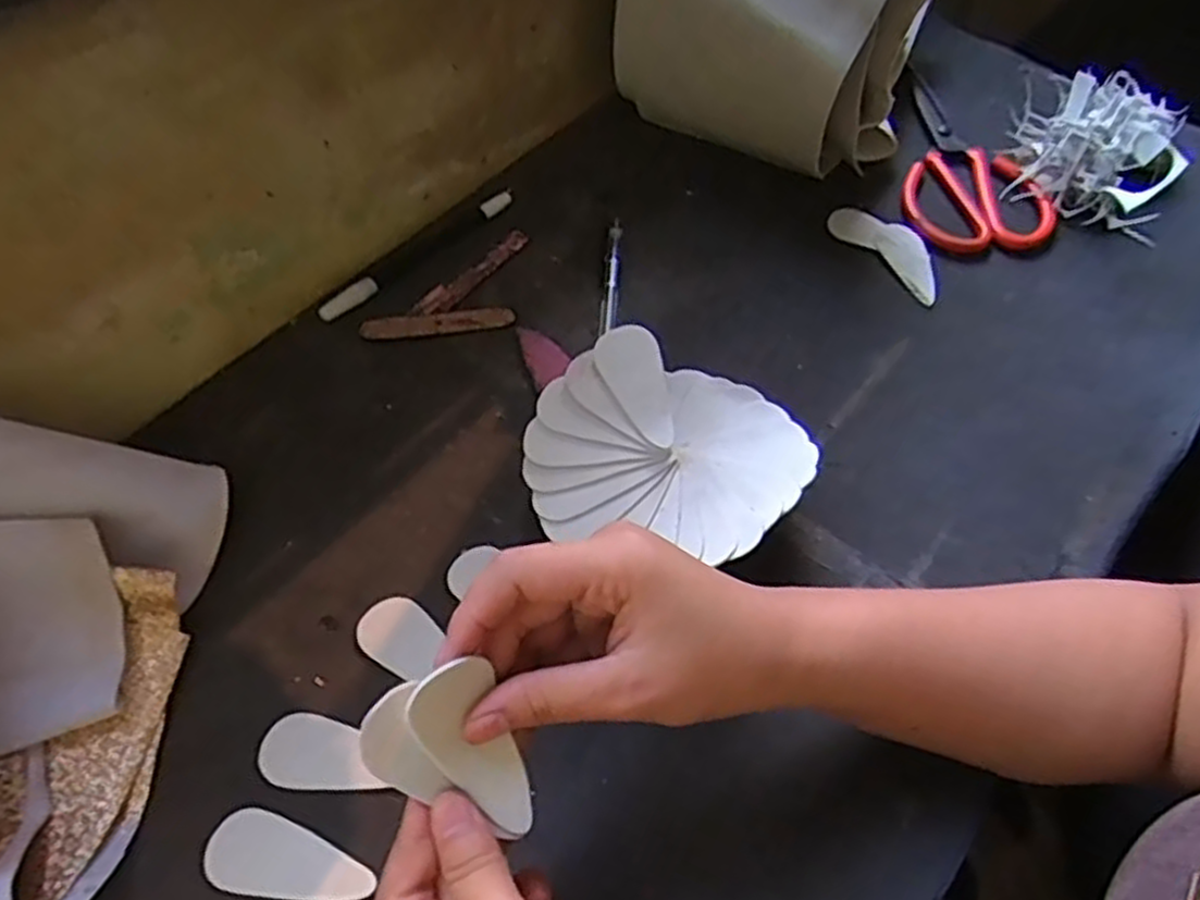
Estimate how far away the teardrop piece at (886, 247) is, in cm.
53.7
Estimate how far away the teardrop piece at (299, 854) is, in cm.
33.3
